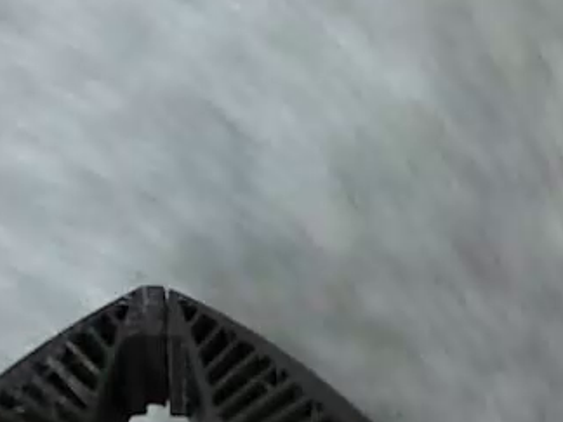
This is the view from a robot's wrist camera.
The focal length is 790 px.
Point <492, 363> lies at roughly 152 mm from the camera.
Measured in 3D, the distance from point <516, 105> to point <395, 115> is 23 mm.
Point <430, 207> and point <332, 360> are 34 mm apart.
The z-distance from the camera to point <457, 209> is 155 mm.
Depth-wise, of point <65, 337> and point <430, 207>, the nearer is point <65, 337>.
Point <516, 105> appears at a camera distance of 157 mm.
